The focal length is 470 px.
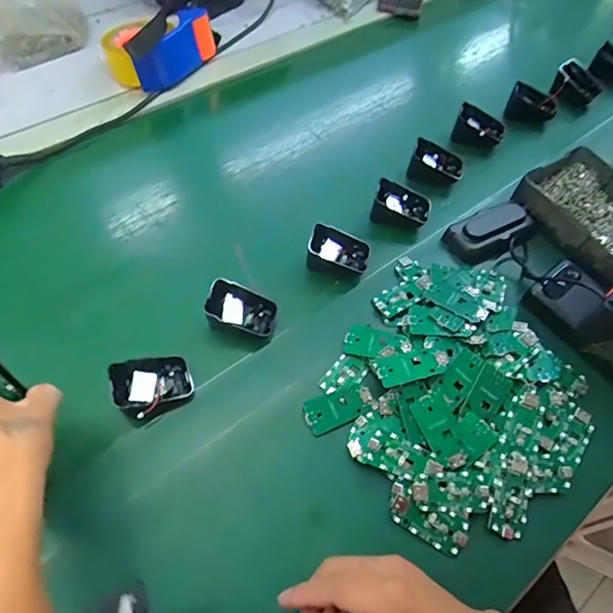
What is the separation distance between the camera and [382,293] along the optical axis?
0.50 meters

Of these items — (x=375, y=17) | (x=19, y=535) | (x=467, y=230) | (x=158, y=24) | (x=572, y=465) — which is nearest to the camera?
(x=19, y=535)

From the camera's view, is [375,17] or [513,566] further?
[375,17]

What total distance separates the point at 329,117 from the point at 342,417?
43.8cm

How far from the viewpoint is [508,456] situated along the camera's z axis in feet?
1.35

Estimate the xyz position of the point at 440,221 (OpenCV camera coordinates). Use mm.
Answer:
(172, -108, 604)

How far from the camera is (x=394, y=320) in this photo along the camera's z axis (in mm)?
486

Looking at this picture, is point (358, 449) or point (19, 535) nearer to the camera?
point (19, 535)

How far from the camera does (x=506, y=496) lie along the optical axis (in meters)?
0.40

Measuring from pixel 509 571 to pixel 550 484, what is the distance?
0.08m

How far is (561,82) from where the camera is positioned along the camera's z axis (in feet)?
2.50

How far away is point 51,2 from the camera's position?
0.69 m

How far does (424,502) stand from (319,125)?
0.51m

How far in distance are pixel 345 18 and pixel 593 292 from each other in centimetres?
63.5

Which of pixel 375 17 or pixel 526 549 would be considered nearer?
pixel 526 549

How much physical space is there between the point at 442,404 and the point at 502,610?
0.532 ft

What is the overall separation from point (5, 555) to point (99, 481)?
0.19 meters

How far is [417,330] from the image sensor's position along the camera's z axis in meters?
0.47

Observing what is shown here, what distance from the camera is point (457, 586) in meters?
0.38

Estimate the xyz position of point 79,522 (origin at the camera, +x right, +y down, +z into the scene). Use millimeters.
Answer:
(-200, 189, 415)

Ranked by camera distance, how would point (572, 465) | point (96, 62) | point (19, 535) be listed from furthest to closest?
point (96, 62) > point (572, 465) > point (19, 535)

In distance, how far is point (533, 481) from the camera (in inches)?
16.19

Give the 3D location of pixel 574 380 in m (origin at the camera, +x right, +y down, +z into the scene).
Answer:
(0.267, 0.074, 0.473)
